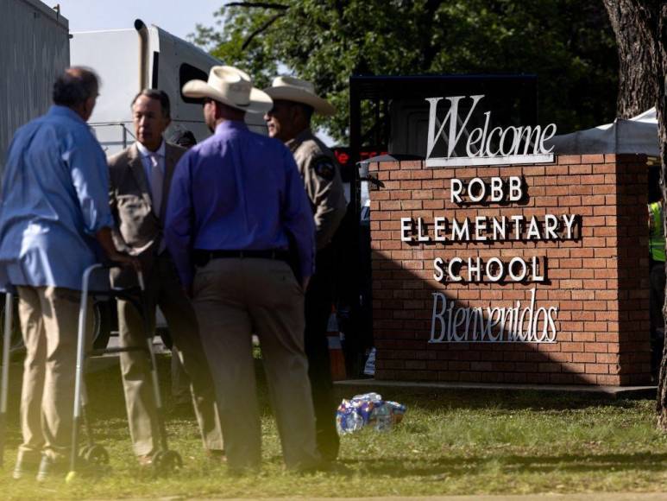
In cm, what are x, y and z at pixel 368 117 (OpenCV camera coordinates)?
(76, -295, 5984)

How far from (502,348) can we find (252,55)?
55857 millimetres

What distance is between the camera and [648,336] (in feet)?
70.4

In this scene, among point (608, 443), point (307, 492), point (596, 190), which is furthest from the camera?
point (596, 190)

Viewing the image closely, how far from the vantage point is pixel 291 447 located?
12827 millimetres

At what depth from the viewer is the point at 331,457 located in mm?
13859

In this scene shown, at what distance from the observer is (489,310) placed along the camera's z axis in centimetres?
2194

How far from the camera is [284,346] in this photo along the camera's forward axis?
12.8 meters

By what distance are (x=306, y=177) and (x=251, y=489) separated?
2144mm

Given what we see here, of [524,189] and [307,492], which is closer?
[307,492]

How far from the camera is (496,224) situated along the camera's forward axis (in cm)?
2177

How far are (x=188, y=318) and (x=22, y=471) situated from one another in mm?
1486

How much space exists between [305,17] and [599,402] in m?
50.8

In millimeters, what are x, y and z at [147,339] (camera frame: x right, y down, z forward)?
(-930, 446, 13502)

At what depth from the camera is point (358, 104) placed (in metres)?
28.4

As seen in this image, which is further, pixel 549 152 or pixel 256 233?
pixel 549 152

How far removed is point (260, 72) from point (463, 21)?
1064 cm

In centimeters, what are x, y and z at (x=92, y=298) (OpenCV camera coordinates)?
(-119, 24, 1339)

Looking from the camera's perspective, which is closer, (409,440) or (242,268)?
(242,268)

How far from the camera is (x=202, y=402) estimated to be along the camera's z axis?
555 inches

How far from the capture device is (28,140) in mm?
13060

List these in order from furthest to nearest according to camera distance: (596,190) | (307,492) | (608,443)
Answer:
(596,190) → (608,443) → (307,492)

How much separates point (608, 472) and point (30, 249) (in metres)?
2.97
